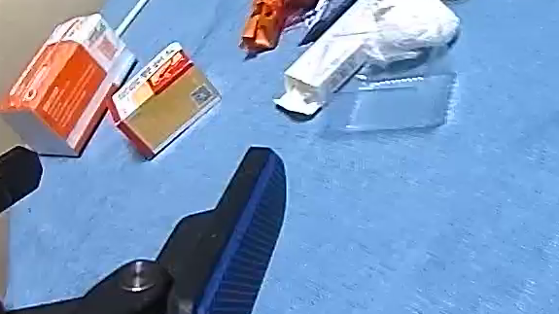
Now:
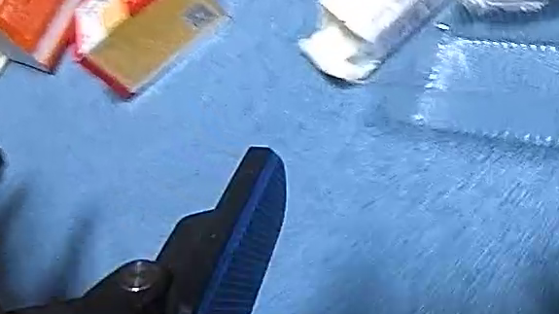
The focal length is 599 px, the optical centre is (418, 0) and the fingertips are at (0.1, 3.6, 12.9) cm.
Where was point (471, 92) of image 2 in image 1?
[380, 107]
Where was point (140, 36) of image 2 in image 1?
[161, 110]
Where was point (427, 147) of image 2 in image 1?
[354, 141]
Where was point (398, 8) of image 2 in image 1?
[333, 67]
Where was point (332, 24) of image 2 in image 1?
[293, 86]
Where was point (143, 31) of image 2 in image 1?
[163, 106]
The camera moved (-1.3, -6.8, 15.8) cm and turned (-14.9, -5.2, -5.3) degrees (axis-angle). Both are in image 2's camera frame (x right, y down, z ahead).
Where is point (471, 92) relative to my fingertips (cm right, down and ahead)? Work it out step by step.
In image 1: (380, 107)
Lens distortion: small
Corrected for the turn = (380, 107) rotated by (14.9, 5.2, 5.3) degrees = (432, -51)
Disparity in y = -51 - 92 = -143 px
Pixels from centre = -51 - 0 = -51 px
Depth = (focal length * move down - pixels from centre * move ahead) / disparity = (599 * (-6.8) - (-51) * 15.8) / (-143) = (-4073.2 - (-805.8)) / (-143) = -3267.4 / (-143) = 22.8 cm
Right of the camera = (x - centre x) * depth / focal length = (471 - 418) * 22.8 / 599 = 2.0 cm
Down from the camera = (y - centre y) * depth / focal length = (92 - 0) * 22.8 / 599 = 3.5 cm
From the fingertips = (right, down, depth) - fingertips = (2.0, 3.5, 22.8) - (0.1, 3.6, 12.9) = (1.9, -0.1, 9.9) cm
Is that point where the fingertips would close? no
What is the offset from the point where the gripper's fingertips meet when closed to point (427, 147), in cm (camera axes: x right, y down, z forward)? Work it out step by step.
In image 1: (354, 141)
Lens distortion: small
Corrected for the turn = (354, 141) rotated by (14.9, 5.2, 5.3) degrees = (405, -21)
Disparity in y = -21 - 147 = -168 px
Pixels from centre = -21 - 0 = -21 px
Depth = (focal length * move down - pixels from centre * move ahead) / disparity = (599 * (-6.8) - (-21) * 15.8) / (-168) = (-4073.2 - (-331.8)) / (-168) = -3741.4 / (-168) = 22.3 cm
Right of the camera = (x - centre x) * depth / focal length = (427 - 418) * 22.3 / 599 = 0.3 cm
Down from the camera = (y - centre y) * depth / focal length = (147 - 0) * 22.3 / 599 = 5.5 cm
From the fingertips = (right, down, depth) - fingertips = (0.3, 5.5, 22.3) - (0.1, 3.6, 12.9) = (0.2, 1.9, 9.4) cm
Is that point where the fingertips would close? no
